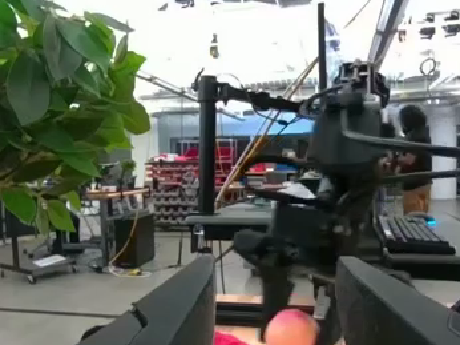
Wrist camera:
(1) Gripper vs the peach-coloured toy fruit located at 293,335 in the camera picture: move up or move down to point straight at it?
Solution: down
(2) How far across, left or right, is the peach-coloured toy fruit located at 293,335 from the jaws? Use cm.
Solution: right 3.8 cm
(3) Say the depth of the peach-coloured toy fruit located at 293,335. Use cm.
Solution: 37.7 cm
